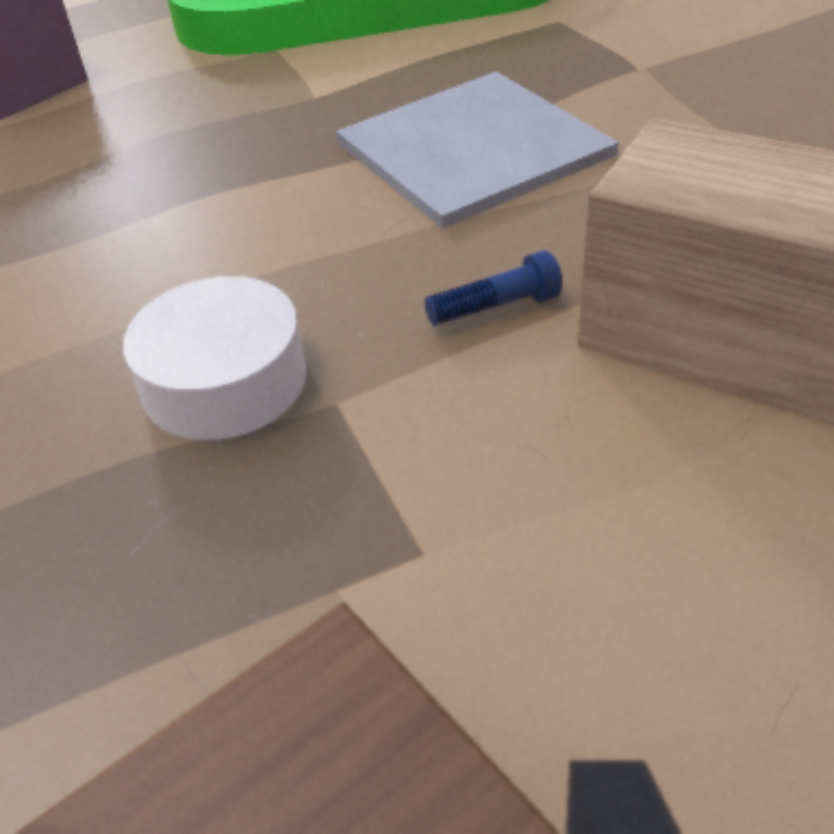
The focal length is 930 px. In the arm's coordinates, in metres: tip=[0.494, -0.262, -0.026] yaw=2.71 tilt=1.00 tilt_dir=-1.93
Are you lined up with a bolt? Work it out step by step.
Bolt: pixel (498, 289)
Spot straight below the gripper: below the image
Error right in the image ~ 0.041 m
Error up in the image ~ 0.138 m
Image right, in the arm's axes = (cos(yaw), sin(yaw)) = (cos(2.71), sin(2.71)) = (-0.908, 0.418)
Image up, in the arm's axes = (-sin(yaw), cos(yaw)) = (-0.418, -0.908)
Move = error right * image right + error up * image up = 0.041 * (-0.908, 0.418) + 0.138 * (-0.418, -0.908) = (-0.095, -0.108) m
Target = tip + move = (0.494, -0.262) + (-0.095, -0.108) = (0.399, -0.370) m
Distance to move = sqrt((-0.095)**2 + (-0.108)**2) = 0.144 m
Lined up (within 0.02 m)? 0.144 >= 0.02, so no
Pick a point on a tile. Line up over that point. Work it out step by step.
Tile: pixel (474, 146)
Spot straight below the gripper: below the image
Error right in the image ~ 0.041 m
Error up in the image ~ 0.217 m
Image right, in the arm's axes = (cos(yaw), sin(yaw)) = (cos(2.71), sin(2.71)) = (-0.908, 0.418)
Image up, in the arm's axes = (-sin(yaw), cos(yaw)) = (-0.418, -0.908)
Move = error right * image right + error up * image up = 0.041 * (-0.908, 0.418) + 0.217 * (-0.418, -0.908) = (-0.128, -0.180) m
Target = tip + move = (0.494, -0.262) + (-0.128, -0.180) = (0.366, -0.442) m
Distance to move = sqrt((-0.128)**2 + (-0.180)**2) = 0.221 m
Lined up already (within 0.02 m)? 0.221 >= 0.02, so no
